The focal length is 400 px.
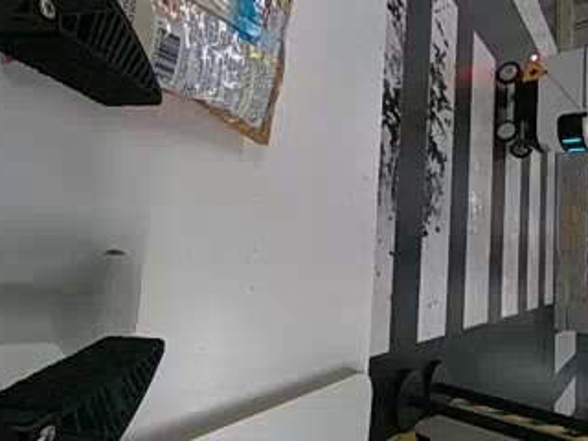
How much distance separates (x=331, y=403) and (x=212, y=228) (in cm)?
24.2

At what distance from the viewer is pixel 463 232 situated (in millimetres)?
2804

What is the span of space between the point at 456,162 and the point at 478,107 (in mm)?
671

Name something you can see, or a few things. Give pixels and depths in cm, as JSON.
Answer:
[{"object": "silvery bag", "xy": [223, 68], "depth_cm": 29.8}]

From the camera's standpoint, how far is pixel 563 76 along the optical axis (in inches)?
119.36

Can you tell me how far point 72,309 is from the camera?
0.27m

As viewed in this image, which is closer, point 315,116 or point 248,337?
point 248,337

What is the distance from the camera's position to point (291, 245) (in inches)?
16.55

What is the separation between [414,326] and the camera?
224.3 centimetres

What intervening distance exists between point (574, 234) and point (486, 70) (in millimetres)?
4344

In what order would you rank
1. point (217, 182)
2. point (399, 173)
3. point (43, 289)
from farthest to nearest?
point (399, 173), point (217, 182), point (43, 289)

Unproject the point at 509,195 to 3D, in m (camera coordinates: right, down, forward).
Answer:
(2.044, -0.235, 3.677)

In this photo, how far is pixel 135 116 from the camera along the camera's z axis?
0.30 metres

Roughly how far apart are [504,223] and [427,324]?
5.678 feet

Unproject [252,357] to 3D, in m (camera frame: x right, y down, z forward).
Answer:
(-0.039, 0.130, 0.381)

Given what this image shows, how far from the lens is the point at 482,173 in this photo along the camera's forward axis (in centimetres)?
309.2

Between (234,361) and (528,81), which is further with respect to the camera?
(528,81)

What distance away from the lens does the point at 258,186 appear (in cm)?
38.8
